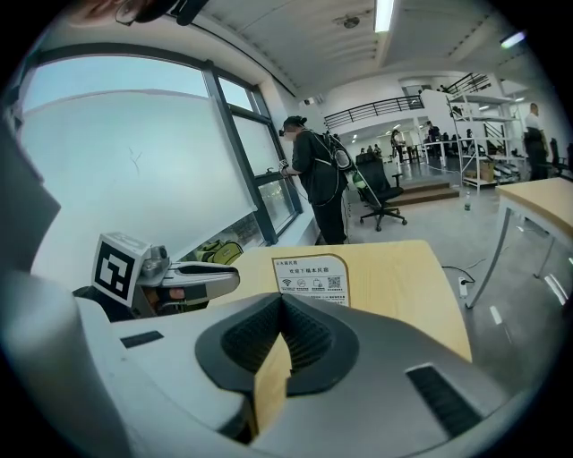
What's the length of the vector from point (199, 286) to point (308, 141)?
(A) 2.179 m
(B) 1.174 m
(B)
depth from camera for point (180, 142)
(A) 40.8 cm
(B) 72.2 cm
(B)
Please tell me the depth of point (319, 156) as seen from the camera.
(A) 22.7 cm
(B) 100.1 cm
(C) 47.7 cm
(B)
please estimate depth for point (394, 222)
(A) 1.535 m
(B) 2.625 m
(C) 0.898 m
(A)
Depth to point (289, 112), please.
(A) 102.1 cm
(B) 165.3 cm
(B)
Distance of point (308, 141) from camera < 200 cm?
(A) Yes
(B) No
(A)
